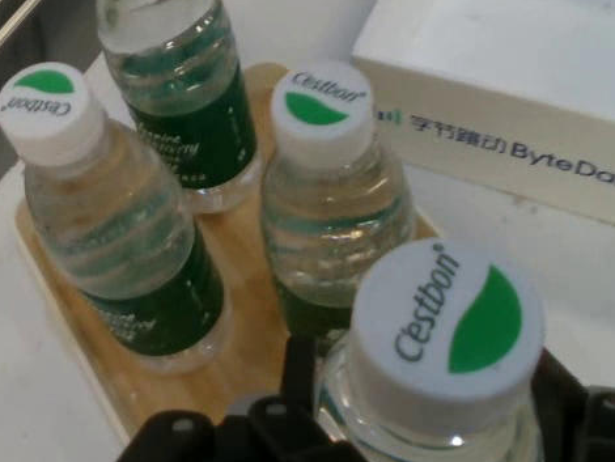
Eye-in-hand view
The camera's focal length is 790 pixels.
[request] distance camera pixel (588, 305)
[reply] Roughly 40.3 cm
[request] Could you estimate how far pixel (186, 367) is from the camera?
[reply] Roughly 39.2 cm
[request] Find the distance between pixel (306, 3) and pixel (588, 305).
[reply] Roughly 26.6 cm
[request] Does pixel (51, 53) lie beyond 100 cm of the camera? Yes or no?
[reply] No
